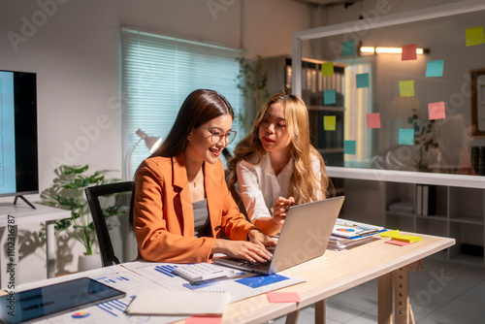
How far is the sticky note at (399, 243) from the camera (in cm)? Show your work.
Endpoints: (386, 241), (408, 245)
Real size ≈ 8.7 cm
Size in the image = √((408 - 386)² + (245 - 241)²) = 22 px
Focal length ≈ 450 px
Depth = focal length · real size / size in the image = 450 · 8.7 / 22 = 178.0 cm
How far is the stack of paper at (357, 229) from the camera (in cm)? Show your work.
Endpoints: (336, 220), (383, 229)
Real size ≈ 20.6 cm
Size in the image = √((383 - 336)² + (229 - 220)²) = 48 px
Depth = focal length · real size / size in the image = 450 · 20.6 / 48 = 193.1 cm
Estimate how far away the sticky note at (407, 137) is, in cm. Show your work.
Endpoints: (406, 128), (406, 145)
Real size ≈ 10.9 cm
Size in the image = 145 - 128 = 17 px
Depth = focal length · real size / size in the image = 450 · 10.9 / 17 = 288.5 cm
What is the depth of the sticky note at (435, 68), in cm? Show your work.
Endpoints: (426, 68), (443, 68)
Real size ≈ 10.9 cm
Size in the image = 443 - 426 = 17 px
Depth = focal length · real size / size in the image = 450 · 10.9 / 17 = 288.5 cm
